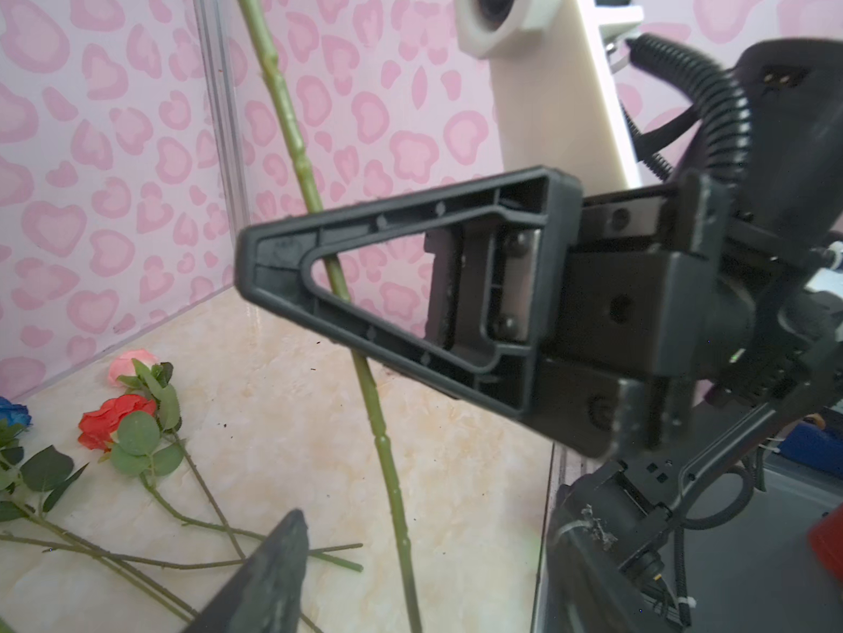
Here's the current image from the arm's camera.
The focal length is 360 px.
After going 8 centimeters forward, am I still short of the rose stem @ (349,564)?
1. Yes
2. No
1

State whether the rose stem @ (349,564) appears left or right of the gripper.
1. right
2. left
2

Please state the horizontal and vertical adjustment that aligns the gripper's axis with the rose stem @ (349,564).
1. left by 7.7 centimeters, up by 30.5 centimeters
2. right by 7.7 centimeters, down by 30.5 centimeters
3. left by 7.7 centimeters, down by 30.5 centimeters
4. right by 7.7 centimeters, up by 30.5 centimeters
3

